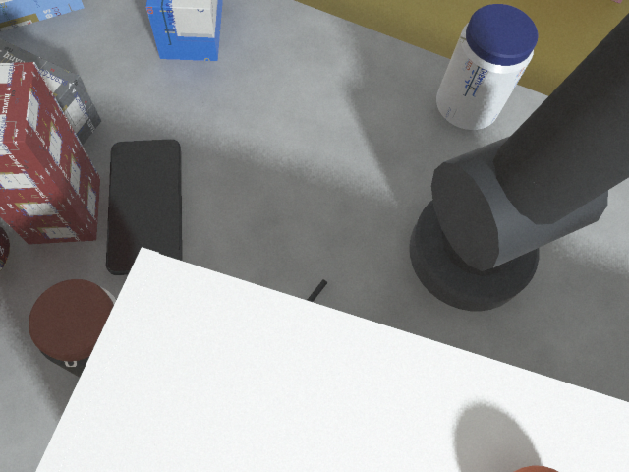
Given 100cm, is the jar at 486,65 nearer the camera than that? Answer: Yes.
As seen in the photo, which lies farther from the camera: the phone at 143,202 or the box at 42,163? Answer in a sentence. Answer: The phone sits farther back.
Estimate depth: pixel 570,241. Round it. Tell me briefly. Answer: Roughly 61cm.
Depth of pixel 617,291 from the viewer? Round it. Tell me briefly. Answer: About 59cm from the camera.
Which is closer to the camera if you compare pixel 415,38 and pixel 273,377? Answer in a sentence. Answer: Pixel 273,377 is closer to the camera.
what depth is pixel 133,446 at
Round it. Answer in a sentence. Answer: It's roughly 29cm from the lens.
